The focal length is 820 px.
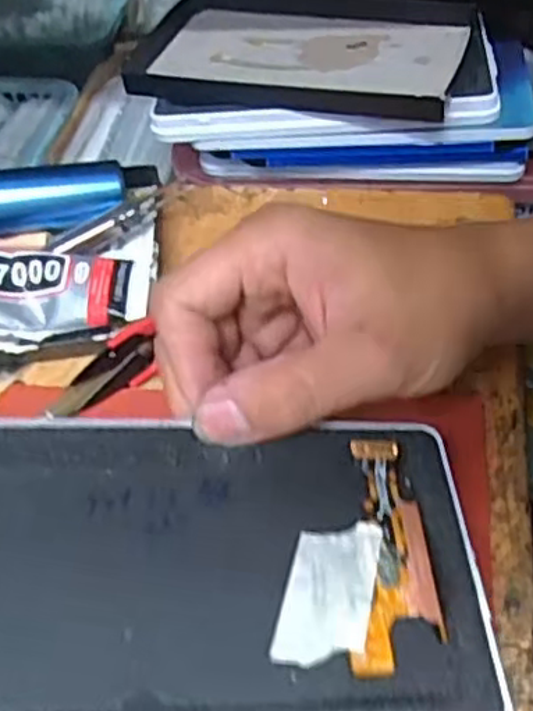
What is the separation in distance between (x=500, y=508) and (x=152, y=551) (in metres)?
0.133

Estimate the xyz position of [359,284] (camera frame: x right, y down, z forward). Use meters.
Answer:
(0.031, -0.024, 0.264)

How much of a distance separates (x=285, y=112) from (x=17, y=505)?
0.788 ft

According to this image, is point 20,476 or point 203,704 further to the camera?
point 20,476

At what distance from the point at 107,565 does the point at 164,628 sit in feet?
0.082

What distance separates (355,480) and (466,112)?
220 millimetres

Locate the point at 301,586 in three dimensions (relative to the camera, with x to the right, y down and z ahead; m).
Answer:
(0.011, 0.064, 0.239)

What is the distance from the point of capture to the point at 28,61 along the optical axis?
67.4 centimetres

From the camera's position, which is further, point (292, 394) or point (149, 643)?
point (292, 394)

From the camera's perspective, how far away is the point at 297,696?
21.7cm

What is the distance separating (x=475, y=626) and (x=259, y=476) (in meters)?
0.077

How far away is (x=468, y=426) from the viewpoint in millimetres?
325

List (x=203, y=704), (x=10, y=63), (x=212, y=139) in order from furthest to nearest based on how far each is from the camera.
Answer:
(x=10, y=63) > (x=212, y=139) > (x=203, y=704)

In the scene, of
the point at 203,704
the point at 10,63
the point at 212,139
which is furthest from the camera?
the point at 10,63

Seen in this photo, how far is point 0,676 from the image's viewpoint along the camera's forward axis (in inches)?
8.60

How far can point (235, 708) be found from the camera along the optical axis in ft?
0.700

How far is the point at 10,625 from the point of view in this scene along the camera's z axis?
0.229 meters

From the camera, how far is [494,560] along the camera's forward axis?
11.64 inches

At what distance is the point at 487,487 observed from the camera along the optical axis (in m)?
0.309

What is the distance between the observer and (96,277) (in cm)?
36.1

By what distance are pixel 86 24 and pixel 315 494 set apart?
0.534 meters

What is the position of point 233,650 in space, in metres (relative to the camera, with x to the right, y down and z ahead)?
(-0.008, 0.076, 0.226)

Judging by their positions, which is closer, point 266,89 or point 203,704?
point 203,704
